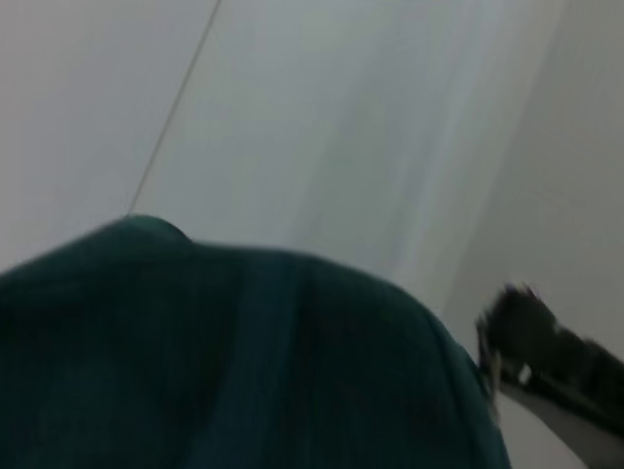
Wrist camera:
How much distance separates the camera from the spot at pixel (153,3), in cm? ~64.5 centimeters.
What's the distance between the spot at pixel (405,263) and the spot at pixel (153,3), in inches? ~29.8 inches.
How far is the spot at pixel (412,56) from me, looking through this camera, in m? ~1.070 meters.
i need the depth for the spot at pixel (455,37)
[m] ~1.174 meters.
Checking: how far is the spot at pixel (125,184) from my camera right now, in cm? ~69.7 centimeters.
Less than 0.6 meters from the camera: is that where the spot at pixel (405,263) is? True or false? False.
